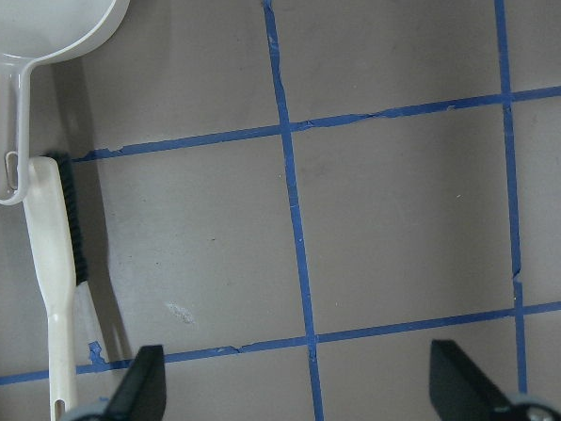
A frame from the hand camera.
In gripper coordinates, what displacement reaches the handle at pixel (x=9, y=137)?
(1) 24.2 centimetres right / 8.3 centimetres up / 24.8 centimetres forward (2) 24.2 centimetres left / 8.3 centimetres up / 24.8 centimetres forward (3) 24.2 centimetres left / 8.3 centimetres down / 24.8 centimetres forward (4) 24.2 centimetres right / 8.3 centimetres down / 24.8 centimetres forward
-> 2
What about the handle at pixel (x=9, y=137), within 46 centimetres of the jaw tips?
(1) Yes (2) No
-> 1
